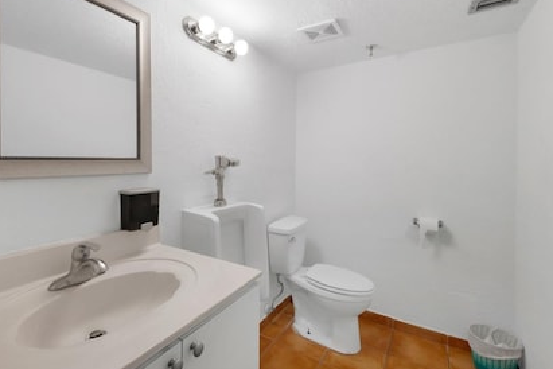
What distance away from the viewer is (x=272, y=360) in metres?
1.70

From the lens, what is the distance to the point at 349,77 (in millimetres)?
2057

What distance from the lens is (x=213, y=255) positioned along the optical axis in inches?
48.1

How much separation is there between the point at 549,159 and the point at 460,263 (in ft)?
2.87

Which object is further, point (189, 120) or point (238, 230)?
point (238, 230)

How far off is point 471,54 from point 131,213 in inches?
84.3

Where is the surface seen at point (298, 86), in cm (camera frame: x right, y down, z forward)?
(16, -87, 225)

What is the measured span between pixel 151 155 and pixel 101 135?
221 mm

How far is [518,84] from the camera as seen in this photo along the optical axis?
1.62m

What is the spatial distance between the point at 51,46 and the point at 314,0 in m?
1.16

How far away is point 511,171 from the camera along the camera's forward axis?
1726 millimetres

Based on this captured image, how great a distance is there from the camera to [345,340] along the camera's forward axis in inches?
70.8

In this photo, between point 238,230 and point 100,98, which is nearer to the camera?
point 100,98

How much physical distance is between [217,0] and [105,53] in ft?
2.10

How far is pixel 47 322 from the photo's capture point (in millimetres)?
743

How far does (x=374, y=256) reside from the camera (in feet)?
6.95

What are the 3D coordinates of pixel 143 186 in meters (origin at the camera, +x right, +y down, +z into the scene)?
(-0.60, 0.00, 1.12)

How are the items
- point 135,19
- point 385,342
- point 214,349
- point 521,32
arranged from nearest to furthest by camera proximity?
point 214,349, point 135,19, point 521,32, point 385,342

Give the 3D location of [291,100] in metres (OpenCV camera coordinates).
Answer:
(0.10, -0.73, 2.20)

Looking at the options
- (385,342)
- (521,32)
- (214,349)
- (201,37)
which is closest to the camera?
(214,349)

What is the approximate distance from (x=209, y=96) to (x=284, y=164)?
94 cm

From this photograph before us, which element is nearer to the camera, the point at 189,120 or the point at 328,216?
the point at 189,120

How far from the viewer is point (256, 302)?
0.98 metres
